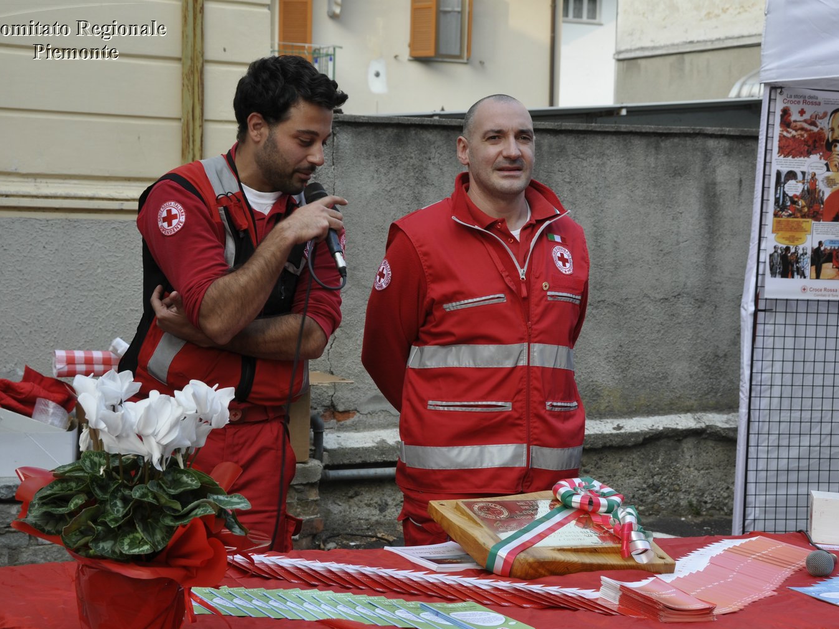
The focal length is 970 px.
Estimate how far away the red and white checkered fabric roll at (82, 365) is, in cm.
386.1
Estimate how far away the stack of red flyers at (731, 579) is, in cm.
241.7
